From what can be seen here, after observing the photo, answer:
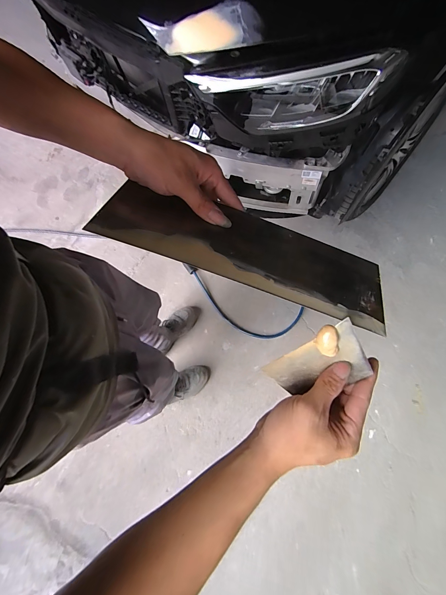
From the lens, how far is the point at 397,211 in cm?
137.5

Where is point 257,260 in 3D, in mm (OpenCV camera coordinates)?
(39, -45, 304)

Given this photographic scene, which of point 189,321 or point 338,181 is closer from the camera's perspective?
point 338,181

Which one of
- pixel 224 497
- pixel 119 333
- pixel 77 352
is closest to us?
pixel 224 497

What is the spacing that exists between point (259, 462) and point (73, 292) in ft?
0.99

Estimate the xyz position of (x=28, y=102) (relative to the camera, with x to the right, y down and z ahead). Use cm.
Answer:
(-19.9, -20.6, 28.8)

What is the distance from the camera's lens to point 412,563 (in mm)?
1040

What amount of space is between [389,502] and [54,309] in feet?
4.17

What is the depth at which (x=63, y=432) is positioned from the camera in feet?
1.31

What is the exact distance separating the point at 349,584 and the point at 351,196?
4.153 ft

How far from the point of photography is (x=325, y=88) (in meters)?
0.64

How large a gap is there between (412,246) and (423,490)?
970mm

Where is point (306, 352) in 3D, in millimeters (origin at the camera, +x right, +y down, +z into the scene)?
(92, 52, 316)

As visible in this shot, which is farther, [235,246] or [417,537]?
[417,537]

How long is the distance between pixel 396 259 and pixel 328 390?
126.9 cm

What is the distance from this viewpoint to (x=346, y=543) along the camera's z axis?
1082 mm

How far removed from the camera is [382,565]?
3.434 ft

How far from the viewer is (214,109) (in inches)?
27.51

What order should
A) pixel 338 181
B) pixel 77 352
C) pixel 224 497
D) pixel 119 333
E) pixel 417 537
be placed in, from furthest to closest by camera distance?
pixel 417 537 → pixel 338 181 → pixel 119 333 → pixel 77 352 → pixel 224 497

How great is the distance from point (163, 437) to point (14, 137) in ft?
5.80

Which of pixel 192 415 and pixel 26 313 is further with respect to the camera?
pixel 192 415

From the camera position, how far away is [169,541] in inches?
11.55

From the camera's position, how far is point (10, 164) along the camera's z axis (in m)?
1.61
